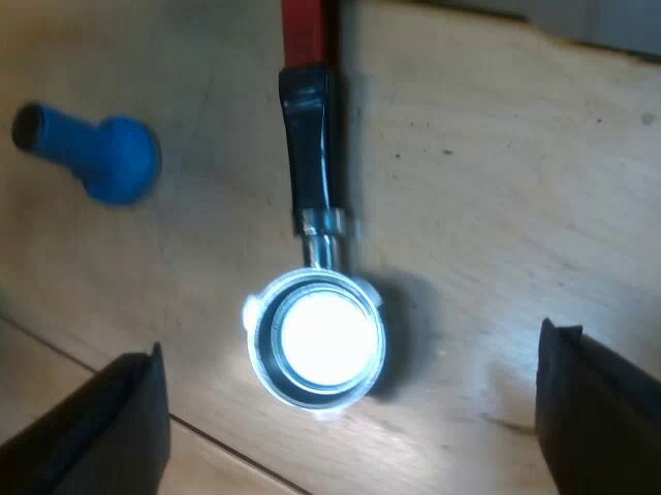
Prompt: Compute the depth of the metal holder @ (316, 207) in camera coordinates. (in mm) Return JSON.
Response: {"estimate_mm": 297}

Prompt: The blue tamper @ (102, 155) is less than 860 millimetres from camera, true? Return JSON.
Response: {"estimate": true}

Prompt: How much distance separates the camera from the spot at pixel (355, 104), in mm? Return JSON.
Response: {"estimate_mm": 324}

Prompt: Camera-to-spot at pixel (76, 423) range, in mm? Return JSON.
Response: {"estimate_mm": 77}

Prompt: Which of the spot at pixel (77, 38) and the spot at pixel (495, 79) is at the greater distance from the camera? Return JSON.
Response: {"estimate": "spot at pixel (77, 38)"}

Prompt: camera to the spot at pixel (242, 48) distance pls
(in mm) Return JSON.
Response: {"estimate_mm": 359}

